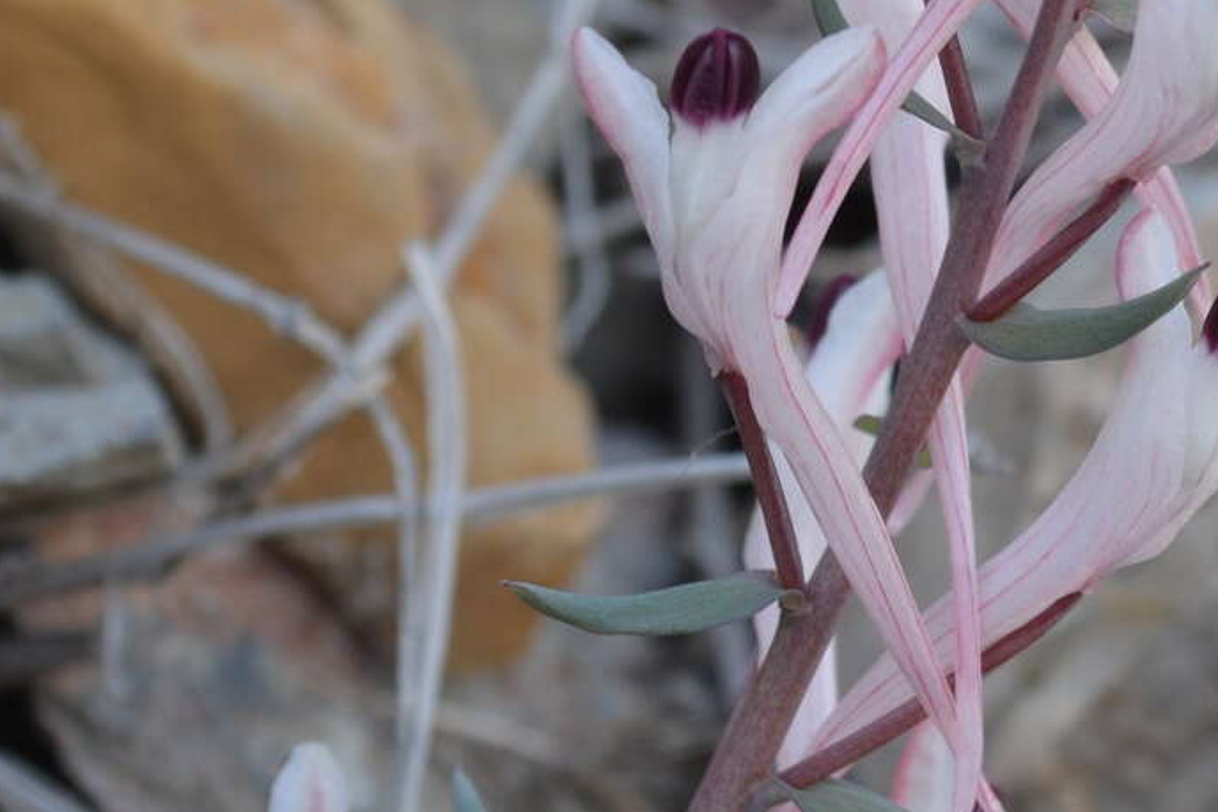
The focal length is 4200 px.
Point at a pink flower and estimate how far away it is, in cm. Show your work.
Pixel: (736, 259)
Endpoints: (687, 48), (919, 688)
Size in the image = √((919 − 687)² + (688 − 48)²) = 681 px
True size ≈ 2.2 cm
Depth = focal length × true size / size in the image = 4200 × 2.2 / 681 = 13.6 cm
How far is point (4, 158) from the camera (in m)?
0.222
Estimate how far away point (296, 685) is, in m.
0.226
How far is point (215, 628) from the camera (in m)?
0.223
